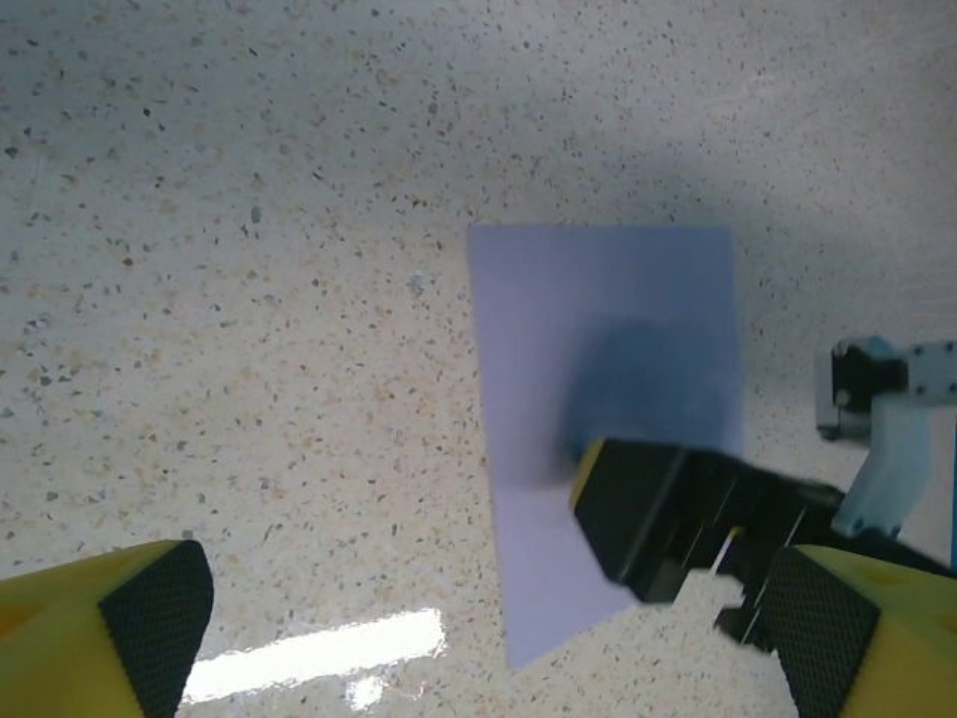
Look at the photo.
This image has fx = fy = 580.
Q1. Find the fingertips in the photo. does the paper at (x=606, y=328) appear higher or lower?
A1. Higher.

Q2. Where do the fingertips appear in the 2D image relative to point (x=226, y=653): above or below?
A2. Above.

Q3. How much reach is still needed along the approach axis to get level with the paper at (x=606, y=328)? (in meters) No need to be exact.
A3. 0.20 meters.

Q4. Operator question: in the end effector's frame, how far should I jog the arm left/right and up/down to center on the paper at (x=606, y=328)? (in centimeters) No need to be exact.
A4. Right by 6 centimeters; down by 5 centimeters.

